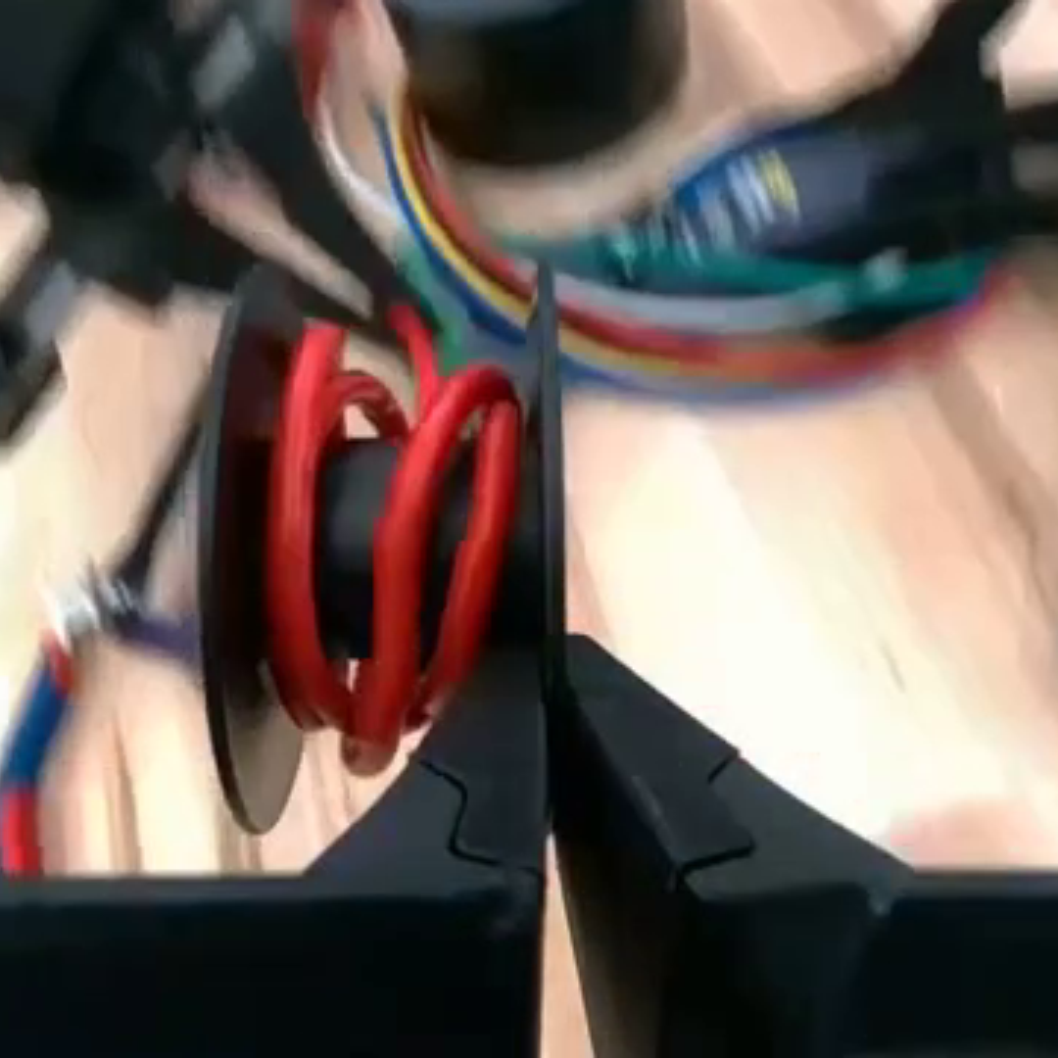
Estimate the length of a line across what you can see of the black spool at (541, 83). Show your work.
Physical size ≈ 9.7 cm
Edge pixels: (409, 83), (677, 83)
Size in the image = 677 - 409 = 268 px
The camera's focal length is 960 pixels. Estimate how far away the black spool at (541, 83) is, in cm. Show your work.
Distance from the camera = focal length × physical size / size in the image = 960 × 9.7 / 268 = 34.7 cm
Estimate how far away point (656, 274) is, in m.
0.298
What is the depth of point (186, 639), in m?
0.304
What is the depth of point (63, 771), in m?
0.310
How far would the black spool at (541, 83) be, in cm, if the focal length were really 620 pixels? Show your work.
Distance from the camera = focal length × physical size / size in the image = 620 × 9.7 / 268 = 22.4 cm
